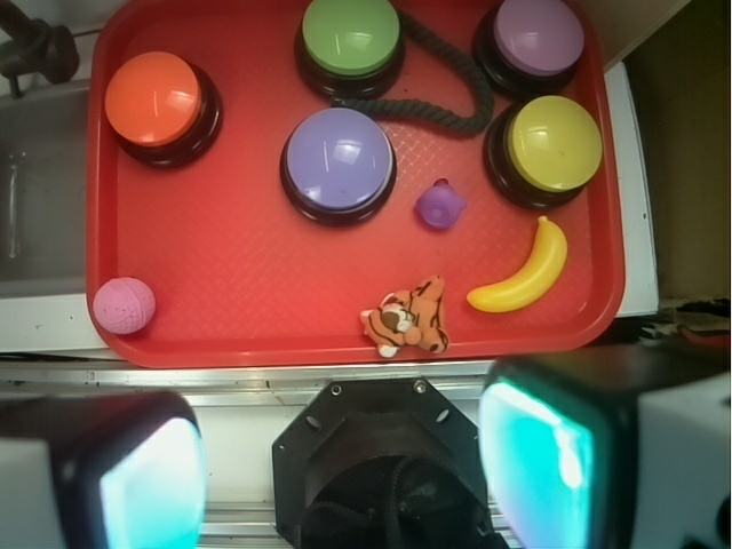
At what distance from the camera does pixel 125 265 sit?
284 millimetres

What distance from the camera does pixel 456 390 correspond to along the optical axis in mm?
281

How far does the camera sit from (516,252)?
0.294 meters

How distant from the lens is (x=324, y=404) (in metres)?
0.272

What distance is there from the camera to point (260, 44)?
0.292 meters

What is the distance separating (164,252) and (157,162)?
68 millimetres

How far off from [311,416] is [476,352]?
0.130 meters

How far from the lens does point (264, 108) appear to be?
29.1 centimetres

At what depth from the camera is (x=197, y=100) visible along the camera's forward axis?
0.852 ft

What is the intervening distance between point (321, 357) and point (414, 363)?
0.227 ft

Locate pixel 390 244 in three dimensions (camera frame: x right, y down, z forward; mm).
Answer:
(33, -27, 291)

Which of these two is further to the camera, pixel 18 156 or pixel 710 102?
pixel 18 156

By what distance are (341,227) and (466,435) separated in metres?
0.179

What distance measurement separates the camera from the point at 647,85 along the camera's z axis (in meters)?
0.291

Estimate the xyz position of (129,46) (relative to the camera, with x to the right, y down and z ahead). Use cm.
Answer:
(-17.9, -19.2, 29.0)

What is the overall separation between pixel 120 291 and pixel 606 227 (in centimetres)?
36.5

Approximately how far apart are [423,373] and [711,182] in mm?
261

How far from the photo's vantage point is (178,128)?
0.851 ft

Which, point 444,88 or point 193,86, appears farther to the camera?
point 444,88

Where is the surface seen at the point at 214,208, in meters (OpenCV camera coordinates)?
(-0.102, -0.055, 0.287)
